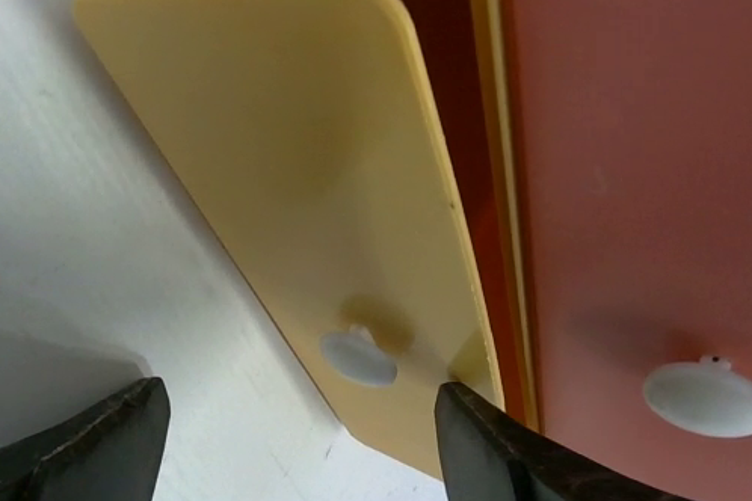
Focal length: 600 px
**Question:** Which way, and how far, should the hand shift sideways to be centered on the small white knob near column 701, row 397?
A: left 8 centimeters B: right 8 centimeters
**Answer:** B: right 8 centimeters

